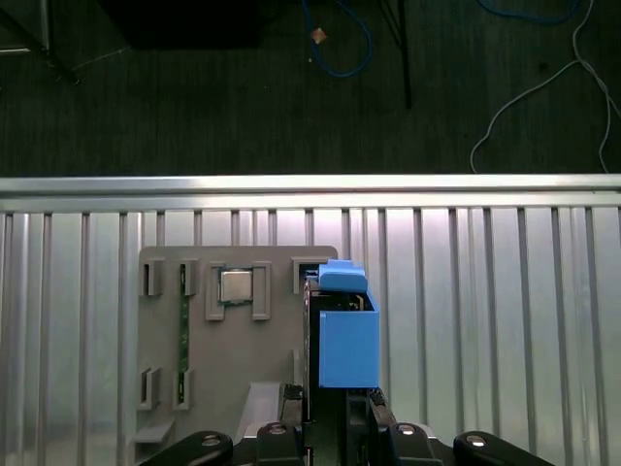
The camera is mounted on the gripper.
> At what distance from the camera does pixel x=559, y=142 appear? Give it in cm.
Somewhere near 129.7cm.
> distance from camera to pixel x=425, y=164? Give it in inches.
Somewhere near 49.7in.
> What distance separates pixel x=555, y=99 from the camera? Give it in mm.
About 1308mm.
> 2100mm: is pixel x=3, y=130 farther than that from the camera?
no
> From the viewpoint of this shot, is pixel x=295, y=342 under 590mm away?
yes
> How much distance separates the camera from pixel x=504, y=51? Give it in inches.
It's roughly 51.6in from the lens.
